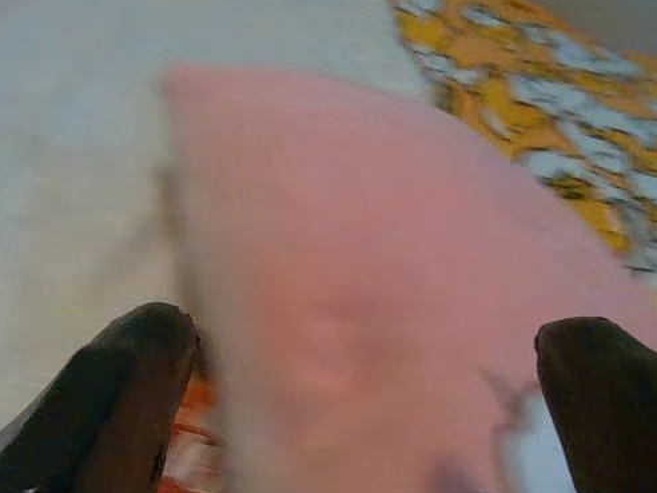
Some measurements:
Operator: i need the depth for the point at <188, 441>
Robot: The camera is 24.3cm from the point at <188, 441>.
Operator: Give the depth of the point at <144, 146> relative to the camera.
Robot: 39.2cm.
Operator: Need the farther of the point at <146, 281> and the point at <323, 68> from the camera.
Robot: That's the point at <323, 68>.
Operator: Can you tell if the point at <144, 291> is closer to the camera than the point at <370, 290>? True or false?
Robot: False
